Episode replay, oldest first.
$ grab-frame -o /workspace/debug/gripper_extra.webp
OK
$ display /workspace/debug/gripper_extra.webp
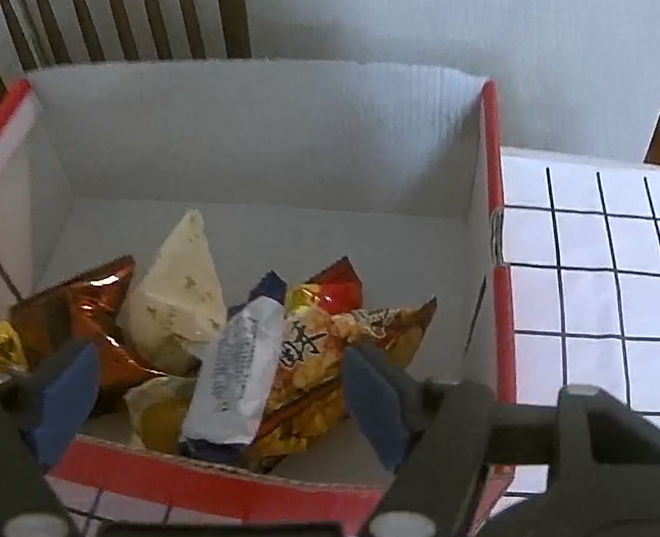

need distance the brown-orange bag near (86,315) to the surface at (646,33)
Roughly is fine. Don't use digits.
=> one thousand one hundred twenty-two millimetres
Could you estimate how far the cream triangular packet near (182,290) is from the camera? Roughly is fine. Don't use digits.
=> three hundred eleven millimetres
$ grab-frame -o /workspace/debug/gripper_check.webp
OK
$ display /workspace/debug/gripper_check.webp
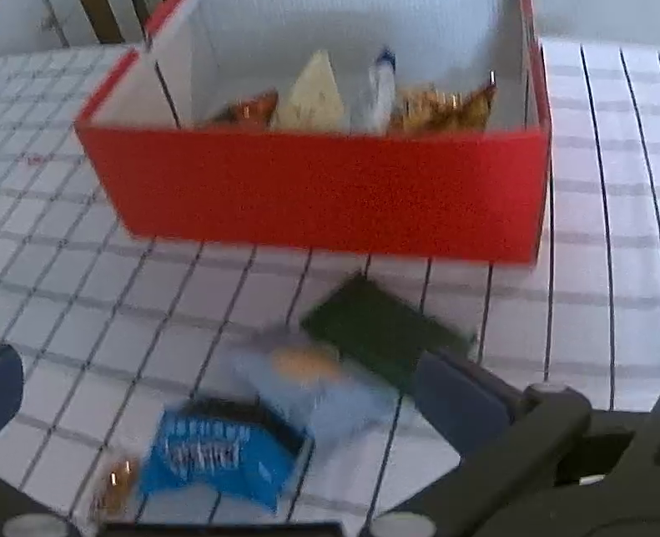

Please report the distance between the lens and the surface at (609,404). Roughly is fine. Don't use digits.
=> three hundred five millimetres
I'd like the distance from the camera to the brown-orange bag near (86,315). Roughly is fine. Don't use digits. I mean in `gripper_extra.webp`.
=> two hundred ninety-nine millimetres
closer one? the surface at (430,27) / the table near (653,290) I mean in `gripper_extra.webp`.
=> the table near (653,290)
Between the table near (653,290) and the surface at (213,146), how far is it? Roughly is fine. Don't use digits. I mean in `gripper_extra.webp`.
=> two hundred ninety millimetres
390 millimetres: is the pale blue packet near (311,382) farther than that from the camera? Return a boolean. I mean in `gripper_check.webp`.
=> false
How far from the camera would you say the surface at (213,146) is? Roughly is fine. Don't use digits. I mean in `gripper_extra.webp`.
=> three hundred seventy millimetres
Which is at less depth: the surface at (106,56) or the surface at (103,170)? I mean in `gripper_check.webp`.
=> the surface at (103,170)
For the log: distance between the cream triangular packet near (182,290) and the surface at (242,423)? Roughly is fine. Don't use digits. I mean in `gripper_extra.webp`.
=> one hundred ten millimetres
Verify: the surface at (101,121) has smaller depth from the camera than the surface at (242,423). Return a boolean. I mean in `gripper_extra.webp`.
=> false
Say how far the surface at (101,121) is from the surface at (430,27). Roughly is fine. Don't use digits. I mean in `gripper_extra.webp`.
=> eight hundred forty-three millimetres
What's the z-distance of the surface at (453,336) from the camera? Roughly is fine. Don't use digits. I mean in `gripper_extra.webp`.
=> three hundred forty-four millimetres
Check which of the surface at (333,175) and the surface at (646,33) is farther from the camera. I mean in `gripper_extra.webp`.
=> the surface at (646,33)
